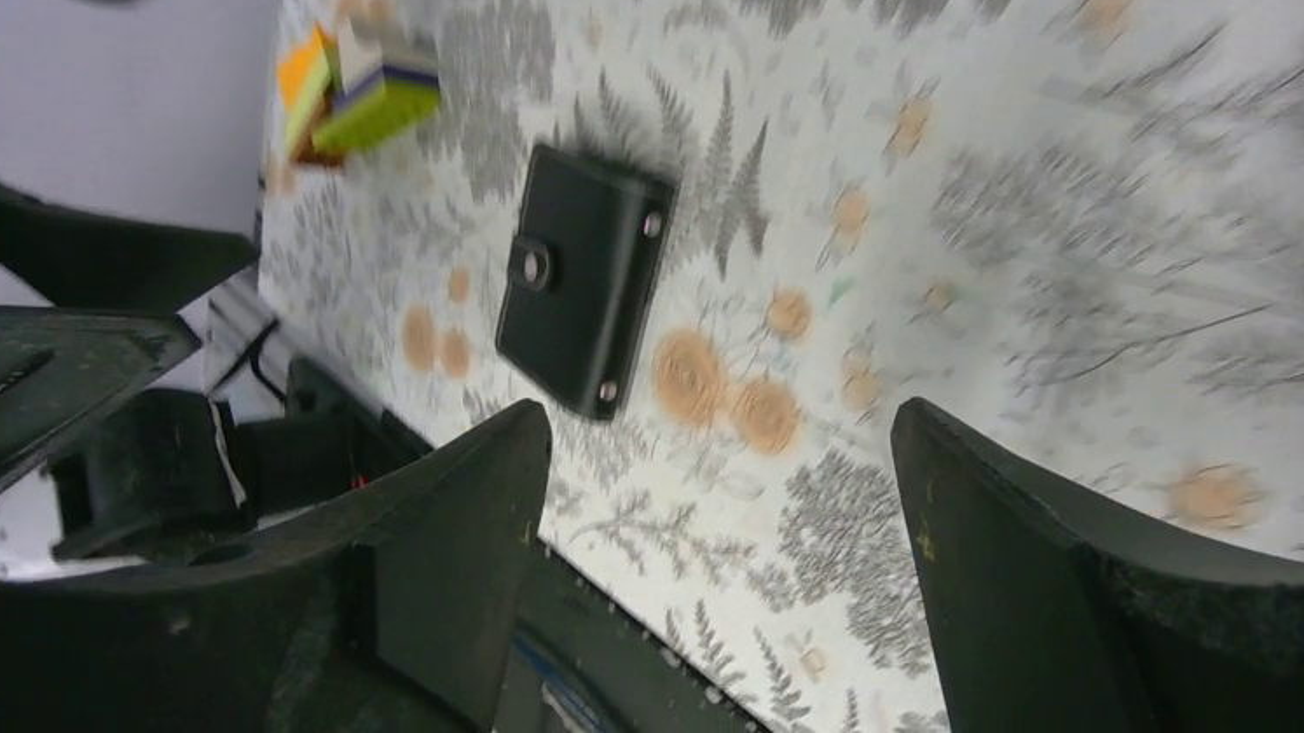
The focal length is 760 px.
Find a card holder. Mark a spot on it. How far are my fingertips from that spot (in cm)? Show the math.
Where the fingertips would meet: pixel (720, 416), depth ≈ 14.9 cm
Card holder: pixel (596, 205), depth ≈ 30.7 cm
Forward = object depth − fingertip depth = 30.7 − 14.9 = 15.8 cm
Right of the fingertips ≈ -5.1 cm
Down from the fingertips ≈ -6.6 cm
Straight-line distance = √(forward² + right² + down²) = √(15.8² + (-5.1)² + (-6.6)²) = 17.9 cm
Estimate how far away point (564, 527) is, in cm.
36.4
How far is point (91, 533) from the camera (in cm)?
37.8
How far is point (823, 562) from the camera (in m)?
0.270
